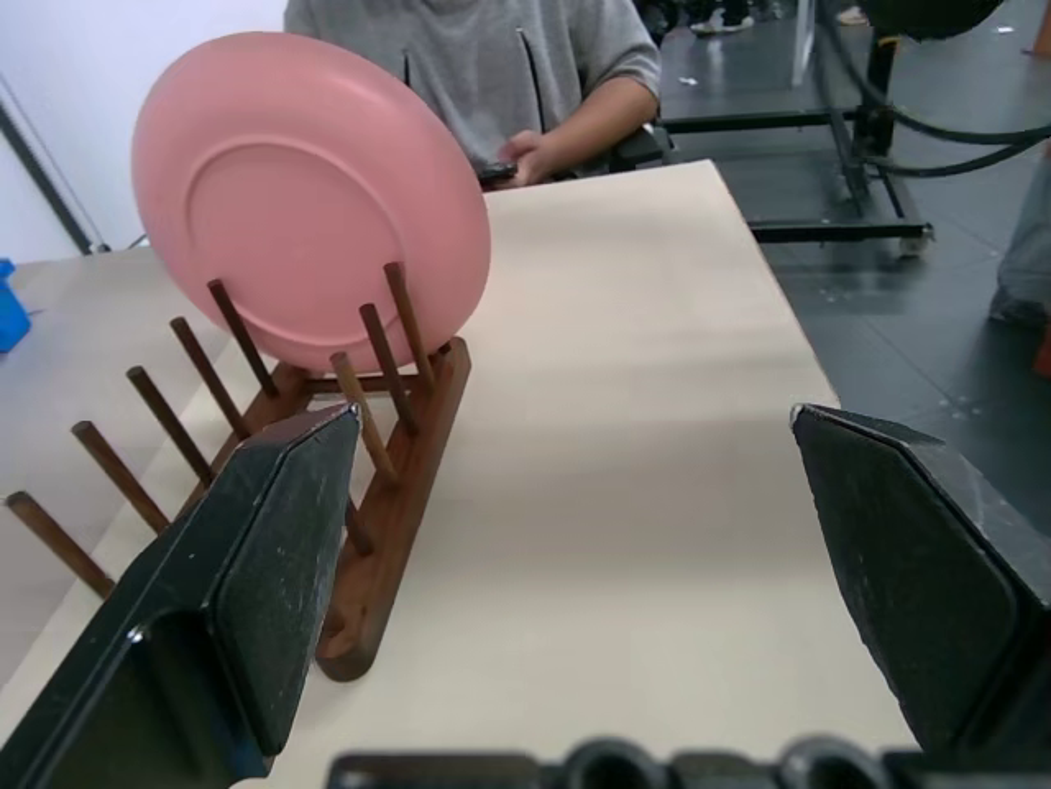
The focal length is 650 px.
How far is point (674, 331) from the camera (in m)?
0.408
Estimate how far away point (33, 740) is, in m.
0.052
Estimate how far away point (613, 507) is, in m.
0.307
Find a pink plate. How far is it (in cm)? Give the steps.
Position in the image: (293, 171)
Edge pixels: (144, 107), (478, 300)
Size in pixels = sqrt((478 - 144)**2 + (300 - 107)**2) = 386 px
Actual size ~ 19.4 cm
Depth = focal length * actual size / size in pixels = 650 * 19.4 / 386 = 32.7 cm
